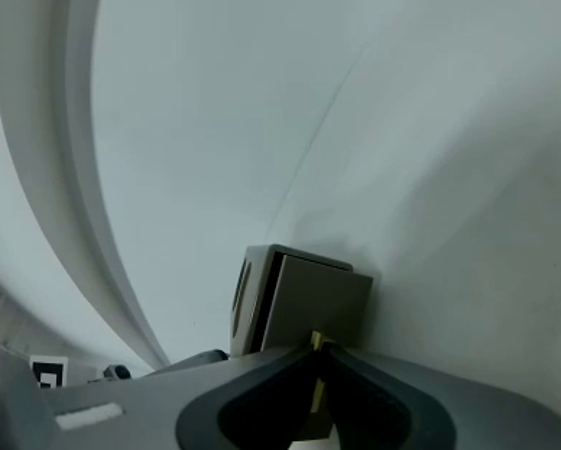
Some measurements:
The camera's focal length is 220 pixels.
Which has the larger depth value, the spot at (467, 350) or the spot at (201, 119)? Reply in plain English.
Depth comparison of the spot at (467, 350) and the spot at (201, 119): the farther is the spot at (201, 119).
I'd like the distance from the camera to the spot at (503, 207). Reply in plain English.
In this image, the depth of the spot at (503, 207) is roughly 7.0 cm.
how far apart the spot at (190, 238) and the spot at (311, 178)
Reply in plain English.
Straight-line distance, the spot at (190, 238) to the spot at (311, 178): 52.8 cm.
How far would I have to move to get from the spot at (330, 308) to the spot at (503, 207) in a straight line? Reply in plain English.
Going straight from the spot at (330, 308) to the spot at (503, 207) covers 10.8 cm.
quick check: the spot at (190, 238) or the spot at (269, 81) closer to cam? Reply in plain English.
From the camera's viewpoint, the closer of the spot at (190, 238) and the spot at (269, 81) is the spot at (269, 81).
How far from the camera would you say the spot at (330, 308) is? Reply in plain English.
The spot at (330, 308) lies at roughly 12.0 cm from the camera.
What's the depth to the spot at (311, 178)? Reply in plain English.
From the lens, the spot at (311, 178) is about 37.3 cm away.
